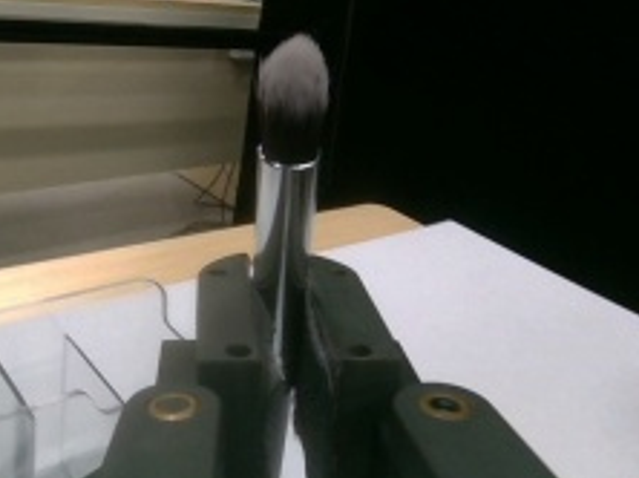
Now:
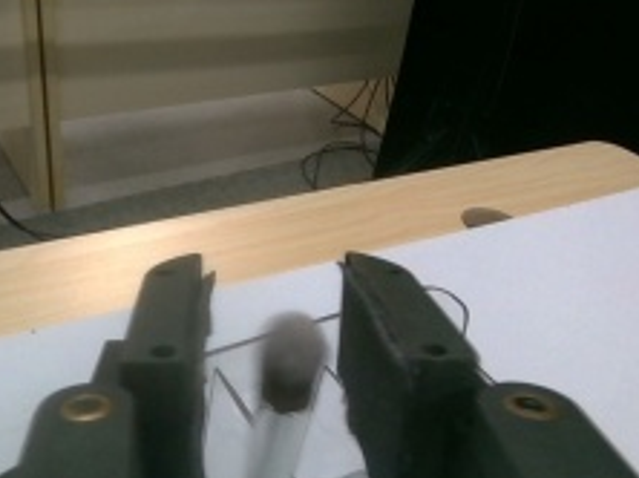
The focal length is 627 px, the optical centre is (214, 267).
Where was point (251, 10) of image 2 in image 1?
[110, 101]
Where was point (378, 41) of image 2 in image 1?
[229, 130]
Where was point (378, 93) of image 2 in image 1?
[233, 175]
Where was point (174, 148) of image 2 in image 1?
[42, 229]
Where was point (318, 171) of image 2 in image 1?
hidden
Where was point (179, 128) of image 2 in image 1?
[48, 210]
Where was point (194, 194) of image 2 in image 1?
hidden
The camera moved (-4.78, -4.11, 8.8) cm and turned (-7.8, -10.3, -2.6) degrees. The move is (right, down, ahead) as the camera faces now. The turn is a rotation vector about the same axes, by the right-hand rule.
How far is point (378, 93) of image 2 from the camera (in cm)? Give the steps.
Match in image 1: (233, 175)
Lens distortion: small
With the camera's turn undone = (233, 175) rotated by (7.8, 10.3, 2.6) degrees = (357, 86)
Disparity in x = 357 - 378 = -21 px
Pixels from centre = 357 - 214 = 143 px
Depth = (focal length × move right - pixels from centre × move ahead) / disparity = (627 × (-4.78) - 143 × 8.8) / (-21) = (-2997.06 - 1258.4) / (-21) = -4255.46 / (-21) = 202.6 cm
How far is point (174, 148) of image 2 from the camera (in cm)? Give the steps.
Match in image 1: (42, 229)
Lens distortion: small
With the camera's turn undone = (42, 229) rotated by (7.8, 10.3, 2.6) degrees = (161, 139)
Disparity in x = 161 - 174 = -13 px
Pixels from centre = 161 - 214 = -53 px
Depth = (focal length × move right - pixels from centre × move ahead) / disparity = (627 × (-4.78) - (-53) × 8.8) / (-13) = (-2997.06 - (-466.4)) / (-13) = -2530.66 / (-13) = 194.7 cm
